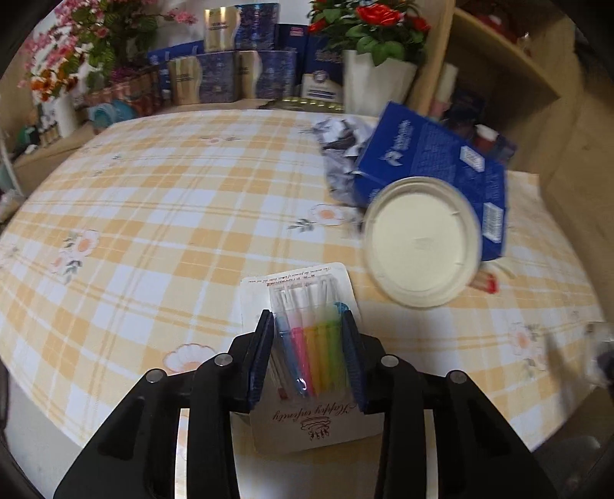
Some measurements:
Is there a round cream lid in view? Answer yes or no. Yes.
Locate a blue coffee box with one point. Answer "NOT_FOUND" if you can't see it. [426, 153]
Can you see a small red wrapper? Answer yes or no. Yes.
